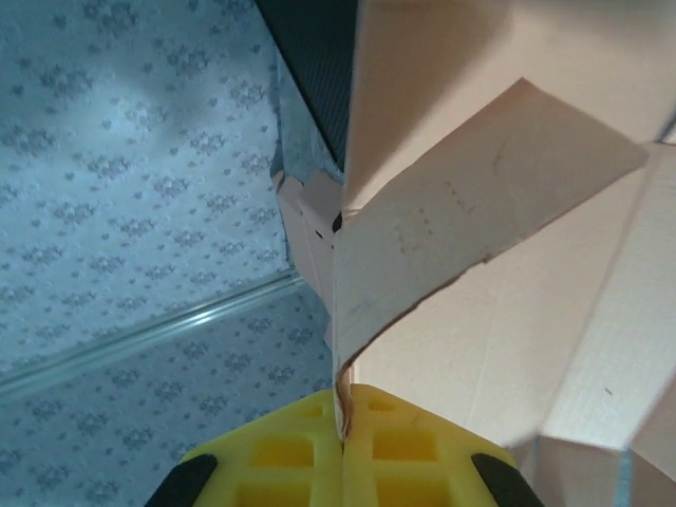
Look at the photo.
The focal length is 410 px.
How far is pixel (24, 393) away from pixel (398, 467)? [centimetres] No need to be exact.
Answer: 90 cm.
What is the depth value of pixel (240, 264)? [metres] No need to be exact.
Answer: 0.80 m.
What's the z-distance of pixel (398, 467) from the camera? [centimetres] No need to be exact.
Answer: 6 cm.
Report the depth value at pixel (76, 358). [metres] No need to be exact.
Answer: 0.75 m.
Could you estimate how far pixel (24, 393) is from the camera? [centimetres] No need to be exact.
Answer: 73 cm.
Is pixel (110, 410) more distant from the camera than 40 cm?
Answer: Yes.
